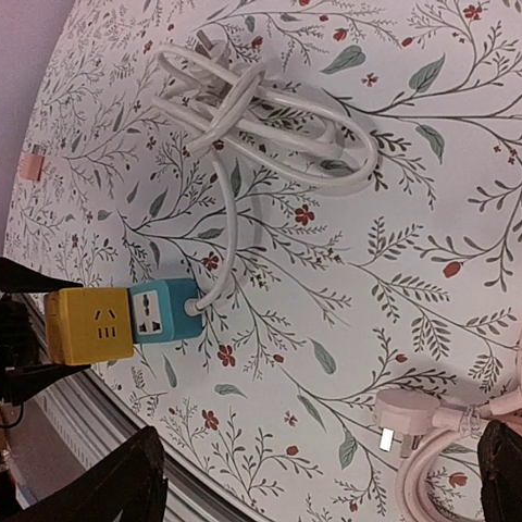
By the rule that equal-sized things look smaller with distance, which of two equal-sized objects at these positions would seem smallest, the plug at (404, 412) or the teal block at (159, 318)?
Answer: the teal block
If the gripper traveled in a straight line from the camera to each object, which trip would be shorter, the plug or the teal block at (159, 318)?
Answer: the plug
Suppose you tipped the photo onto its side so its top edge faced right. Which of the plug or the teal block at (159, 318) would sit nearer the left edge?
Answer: the plug
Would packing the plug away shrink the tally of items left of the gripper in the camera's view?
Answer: no
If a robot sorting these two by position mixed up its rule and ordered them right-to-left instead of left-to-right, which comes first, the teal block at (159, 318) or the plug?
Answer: the plug
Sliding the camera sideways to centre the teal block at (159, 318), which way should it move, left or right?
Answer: left
